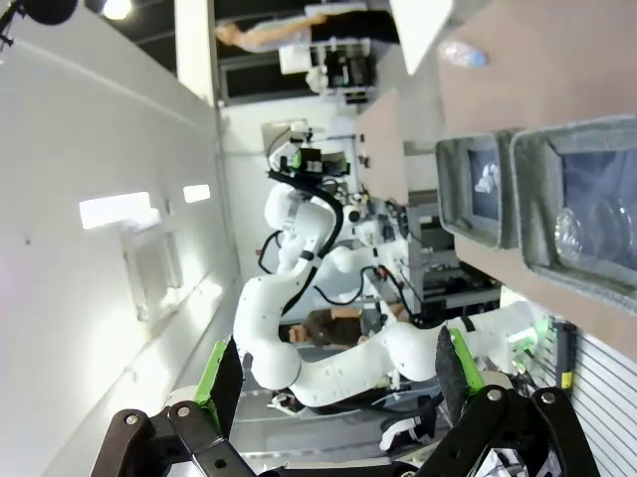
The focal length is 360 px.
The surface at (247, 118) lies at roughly 578.3 cm from the camera.
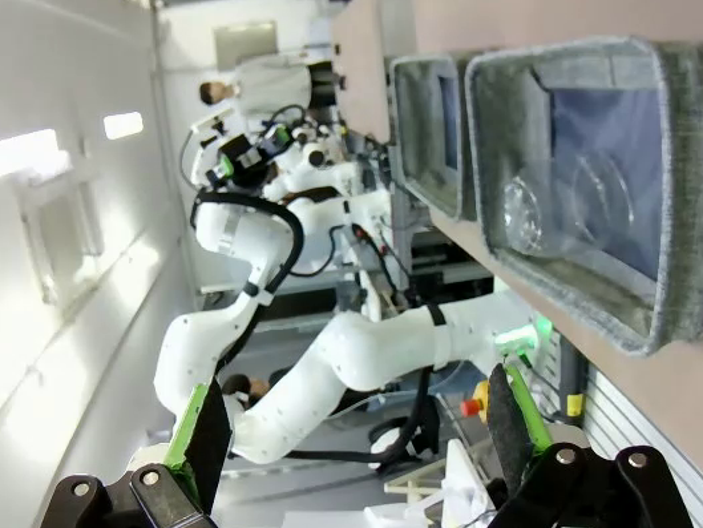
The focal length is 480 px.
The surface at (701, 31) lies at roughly 25.4 cm from the camera.
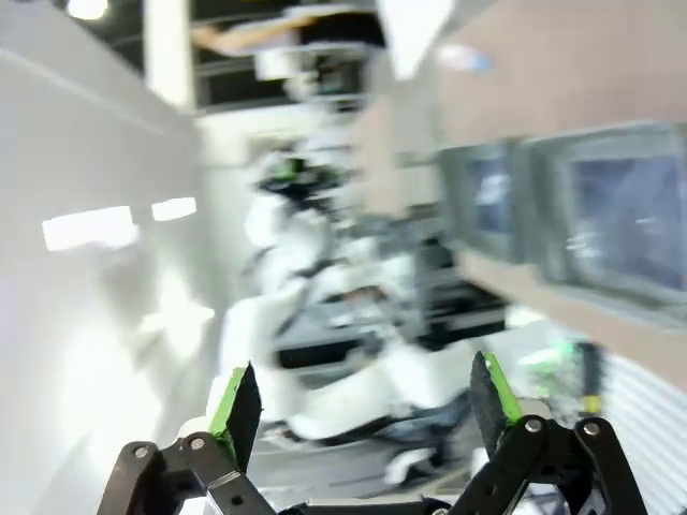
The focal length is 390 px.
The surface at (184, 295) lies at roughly 392.6 cm from the camera.
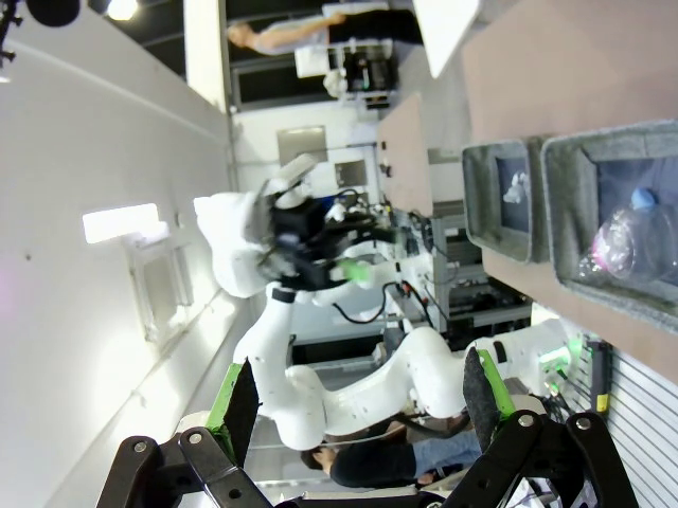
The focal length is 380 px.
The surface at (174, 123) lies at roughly 344.2 cm from the camera.
